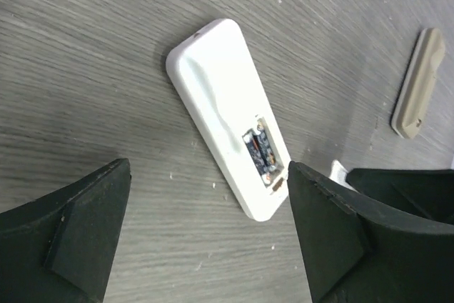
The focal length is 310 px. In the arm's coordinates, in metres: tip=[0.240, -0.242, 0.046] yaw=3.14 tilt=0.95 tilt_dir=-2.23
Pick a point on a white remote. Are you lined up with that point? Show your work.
White remote: pixel (212, 72)
Where the gripper would land, going straight down: (169, 157)
Offset right in the image ≈ 0.015 m
Offset up in the image ≈ 0.047 m
Image right, in the arm's axes = (cos(yaw), sin(yaw)) = (cos(3.14), sin(3.14)) = (-1.000, 0.002)
Image up, in the arm's axes = (-sin(yaw), cos(yaw)) = (-0.002, -1.000)
Move = offset right * image right + offset up * image up = 0.015 * (-1.000, 0.002) + 0.047 * (-0.002, -1.000) = (-0.015, -0.047) m
Target = tip + move = (0.240, -0.242) + (-0.015, -0.047) = (0.225, -0.289) m
Length of the move = sqrt((-0.015)^2 + (-0.047)^2) = 0.049 m
Lined up (within 0.02 m)? 0.049 >= 0.02, so no
